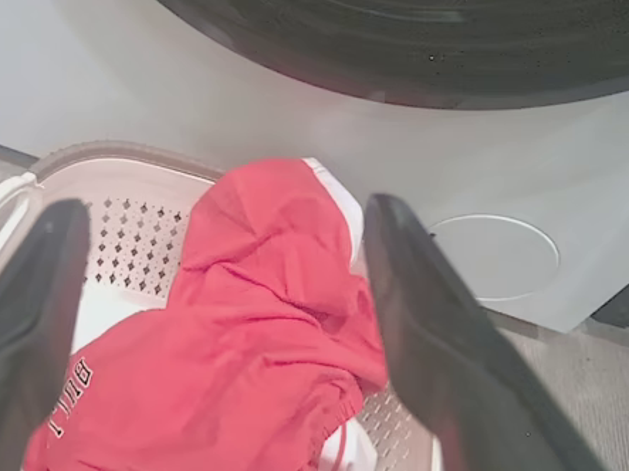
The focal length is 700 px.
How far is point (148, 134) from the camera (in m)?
0.569
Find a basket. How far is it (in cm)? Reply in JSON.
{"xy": [138, 186], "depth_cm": 50.9}
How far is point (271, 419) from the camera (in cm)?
41.5
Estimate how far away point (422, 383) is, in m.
0.082
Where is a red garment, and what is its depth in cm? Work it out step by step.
Location: (213, 389)
Edge pixels: (154, 310), (321, 446)
Apparent span = √((321 − 154)² + (446 − 310)²) = 215 px
True span ≈ 13.5 cm
Distance = focal length × true span / apparent span = 700 × 13.5 / 215 = 44.0 cm
